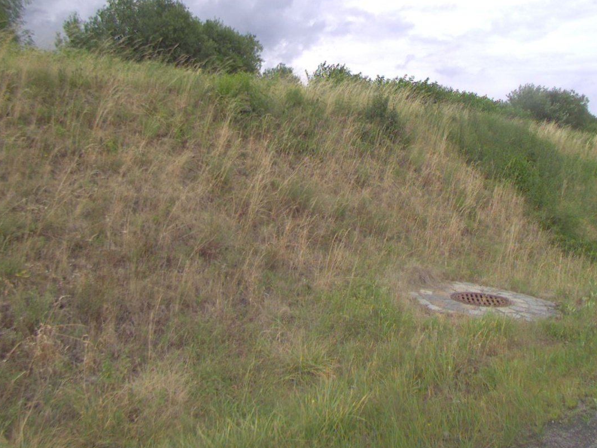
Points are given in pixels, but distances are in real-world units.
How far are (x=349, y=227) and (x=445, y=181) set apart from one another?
4.43m

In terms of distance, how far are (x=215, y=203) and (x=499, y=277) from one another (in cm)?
450

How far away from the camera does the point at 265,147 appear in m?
10.0

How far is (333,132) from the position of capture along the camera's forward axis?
37.9 feet

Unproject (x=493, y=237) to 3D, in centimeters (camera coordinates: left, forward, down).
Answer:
(-405, 1148, 27)

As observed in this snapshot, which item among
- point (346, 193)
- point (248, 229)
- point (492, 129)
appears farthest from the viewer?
point (492, 129)

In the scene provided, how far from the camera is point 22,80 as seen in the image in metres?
8.35

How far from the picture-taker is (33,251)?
584cm

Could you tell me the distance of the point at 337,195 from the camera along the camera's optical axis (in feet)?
31.3

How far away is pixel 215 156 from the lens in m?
8.73

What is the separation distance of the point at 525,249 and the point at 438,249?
293cm

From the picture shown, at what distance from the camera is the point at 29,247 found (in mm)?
5840

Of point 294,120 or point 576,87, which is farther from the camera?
point 576,87

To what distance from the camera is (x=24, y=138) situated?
721cm

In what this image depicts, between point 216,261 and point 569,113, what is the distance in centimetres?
5341

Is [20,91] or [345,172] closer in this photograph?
[20,91]

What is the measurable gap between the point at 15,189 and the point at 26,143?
89cm

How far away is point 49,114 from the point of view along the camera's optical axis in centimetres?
779

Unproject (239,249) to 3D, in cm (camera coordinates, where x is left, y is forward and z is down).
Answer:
(77, 728, 32)

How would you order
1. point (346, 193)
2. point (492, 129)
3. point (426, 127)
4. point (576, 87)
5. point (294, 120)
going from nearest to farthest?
point (346, 193) < point (294, 120) < point (426, 127) < point (492, 129) < point (576, 87)

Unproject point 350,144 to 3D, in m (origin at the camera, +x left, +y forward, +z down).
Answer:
(-1.15, 11.91, -1.66)

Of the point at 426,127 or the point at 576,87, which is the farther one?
the point at 576,87

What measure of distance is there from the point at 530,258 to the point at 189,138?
22.9 feet
